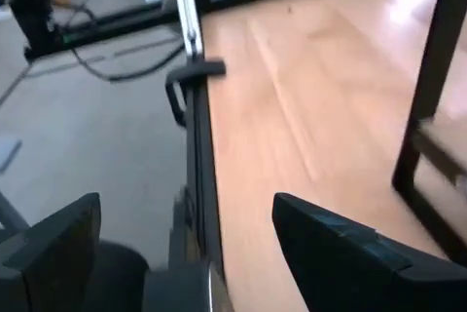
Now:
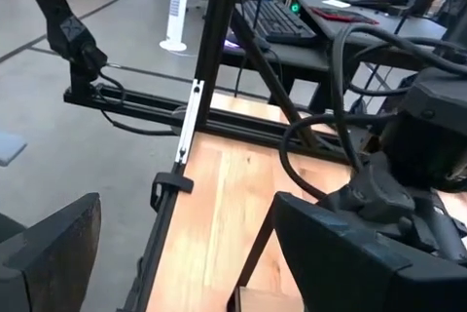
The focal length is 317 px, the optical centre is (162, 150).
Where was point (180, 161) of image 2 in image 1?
[194, 50]
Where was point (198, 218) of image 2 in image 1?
[253, 96]
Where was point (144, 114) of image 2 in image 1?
[125, 28]
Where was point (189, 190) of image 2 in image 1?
[221, 71]
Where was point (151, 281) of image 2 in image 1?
[214, 207]
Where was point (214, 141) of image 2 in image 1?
[231, 13]
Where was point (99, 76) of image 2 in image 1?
[56, 10]
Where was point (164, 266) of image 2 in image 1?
[228, 177]
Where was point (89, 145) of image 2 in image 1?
[113, 138]
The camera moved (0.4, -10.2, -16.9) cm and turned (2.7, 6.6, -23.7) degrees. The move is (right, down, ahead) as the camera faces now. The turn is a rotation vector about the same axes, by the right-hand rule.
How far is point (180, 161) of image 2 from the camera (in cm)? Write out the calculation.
Same point in image 1: (194, 50)
Lens distortion: small
Corrected for the turn = (194, 50) rotated by (-2.7, -6.6, 23.7) degrees = (192, 80)
Parallax in y = 80 - 161 = -81 px
Pixels from centre = 80 - 150 = -70 px
Depth = (focal length * move down - pixels from centre * move ahead) / parallax = (317 * (-10.2) - (-70) * (-16.9)) / (-81) = (-3233.4 - 1183) / (-81) = -4416.4 / (-81) = 54.5 cm
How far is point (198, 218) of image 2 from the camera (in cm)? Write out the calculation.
Same point in image 1: (253, 96)
Lens distortion: small
Corrected for the turn = (253, 96) rotated by (-2.7, -6.6, 23.7) degrees = (226, 145)
Parallax in y = 145 - 218 = -73 px
Pixels from centre = 145 - 150 = -5 px
Depth = (focal length * move down - pixels from centre * move ahead) / parallax = (317 * (-10.2) - (-5) * (-16.9)) / (-73) = (-3233.4 - 84.5) / (-73) = -3317.9 / (-73) = 45.5 cm
